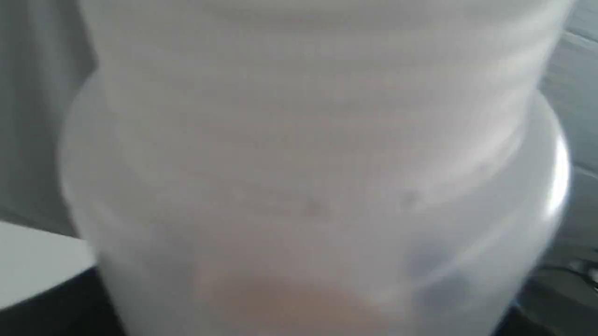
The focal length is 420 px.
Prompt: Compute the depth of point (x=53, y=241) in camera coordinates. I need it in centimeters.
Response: 50.0 centimetres

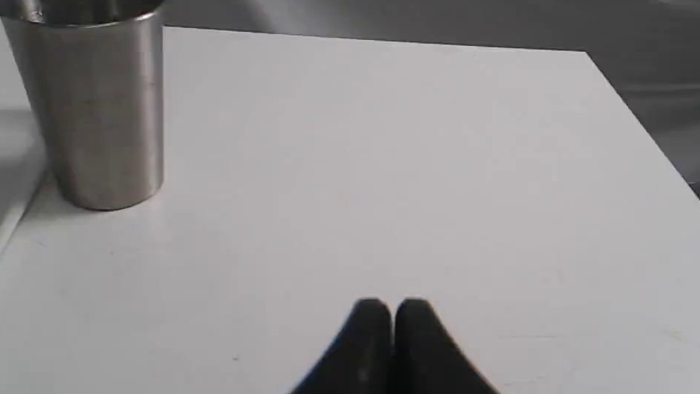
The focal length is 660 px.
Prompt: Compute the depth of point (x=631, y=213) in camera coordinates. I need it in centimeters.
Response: 46.6 centimetres

